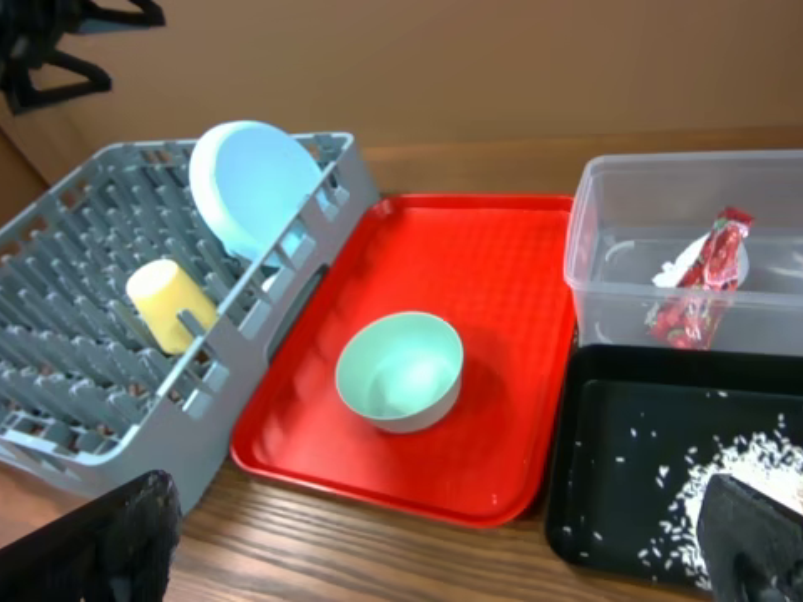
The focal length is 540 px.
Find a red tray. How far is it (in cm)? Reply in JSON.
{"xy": [449, 256], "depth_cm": 64.3}
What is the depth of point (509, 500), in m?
0.425
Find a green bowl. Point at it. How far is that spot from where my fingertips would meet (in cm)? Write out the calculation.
Where the fingertips would meet: at (437, 498), depth ≈ 9.5 cm
Green bowl: at (400, 360), depth ≈ 53.8 cm
Ahead = object depth − fingertip depth = 53.8 − 9.5 = 44.3 cm
Right of the fingertips ≈ -3.7 cm
Down from the fingertips ≈ 2.6 cm
Distance = √(ahead² + right² + down²) = √(44.3² + (-3.7)² + 2.6²) = 44.5 cm
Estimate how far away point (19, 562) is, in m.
0.062
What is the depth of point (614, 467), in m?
0.427
